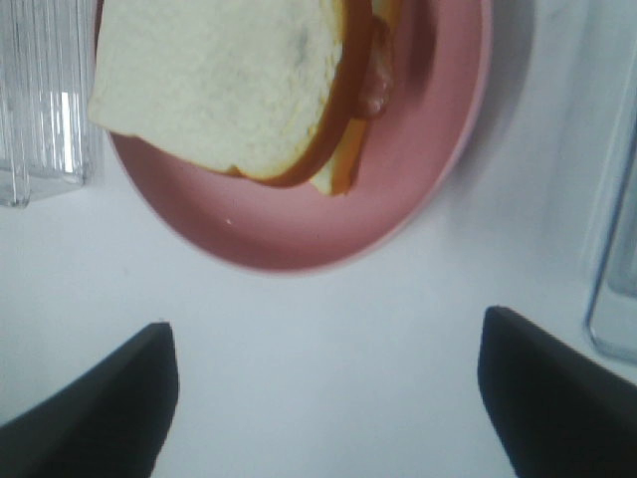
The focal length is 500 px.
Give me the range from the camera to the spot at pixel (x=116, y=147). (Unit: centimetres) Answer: 26.9 centimetres
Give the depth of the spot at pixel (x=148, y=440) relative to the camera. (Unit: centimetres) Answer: 10.2 centimetres
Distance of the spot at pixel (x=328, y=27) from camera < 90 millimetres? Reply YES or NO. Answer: NO
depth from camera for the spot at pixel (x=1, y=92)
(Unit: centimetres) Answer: 36.3 centimetres
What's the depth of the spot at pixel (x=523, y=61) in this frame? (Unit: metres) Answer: 0.201 metres
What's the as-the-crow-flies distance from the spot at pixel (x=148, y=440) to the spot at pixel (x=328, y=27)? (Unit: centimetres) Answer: 13.4 centimetres
